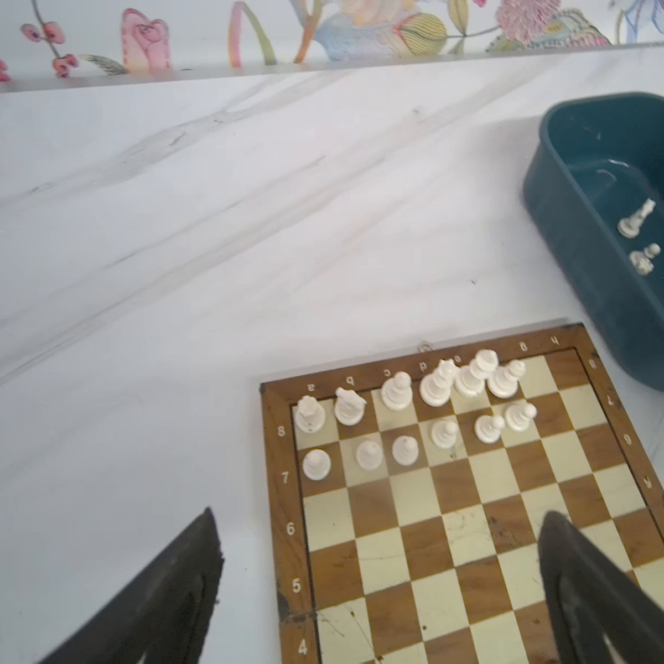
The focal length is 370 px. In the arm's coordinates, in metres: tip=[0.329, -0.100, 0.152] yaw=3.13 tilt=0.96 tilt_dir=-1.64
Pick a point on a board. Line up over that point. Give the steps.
Board: pixel (458, 529)
Going straight down, the gripper lands at: (355, 537)
Gap right in the picture ≈ 0.059 m
Gap up in the picture ≈ 0.003 m
Picture right, in the arm's axes = (cos(yaw), sin(yaw)) = (cos(3.13), sin(3.13)) = (-1.000, 0.012)
Picture up, in the arm's axes = (-sin(yaw), cos(yaw)) = (-0.012, -1.000)
Move = gap right × picture right + gap up × picture up = 0.059 × (-1.000, 0.012) + 0.003 × (-0.012, -1.000) = (-0.059, -0.002) m
Target = tip + move = (0.329, -0.100) + (-0.059, -0.002) = (0.270, -0.102) m
Distance to move = √((-0.059)² + (-0.002)²) = 0.059 m
Lined up before the move (within 0.02 m)? 0.059 ≥ 0.02, so no
